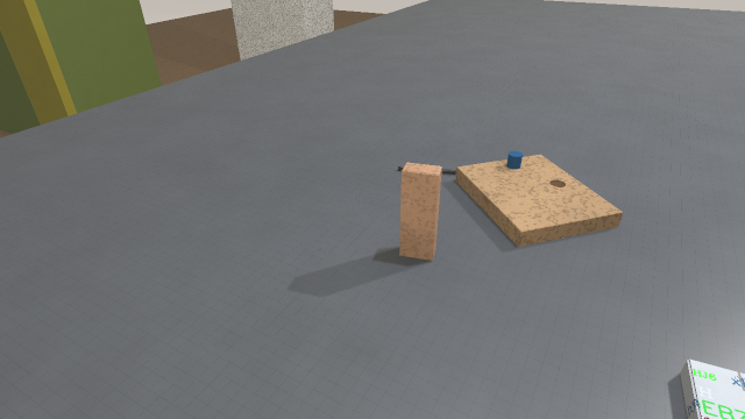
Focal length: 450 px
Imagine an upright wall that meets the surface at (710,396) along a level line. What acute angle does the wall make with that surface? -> 90°.
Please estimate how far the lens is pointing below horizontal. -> 32°.
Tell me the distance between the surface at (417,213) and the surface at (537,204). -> 4.6 in.
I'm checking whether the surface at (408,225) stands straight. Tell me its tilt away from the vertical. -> 0°.
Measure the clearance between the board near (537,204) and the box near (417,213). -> 2.4 in.
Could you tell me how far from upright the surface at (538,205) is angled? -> 90°.
